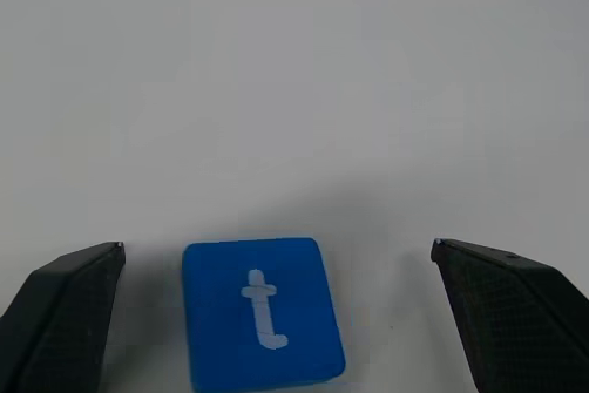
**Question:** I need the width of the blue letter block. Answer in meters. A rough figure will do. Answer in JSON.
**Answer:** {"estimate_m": 0.03}

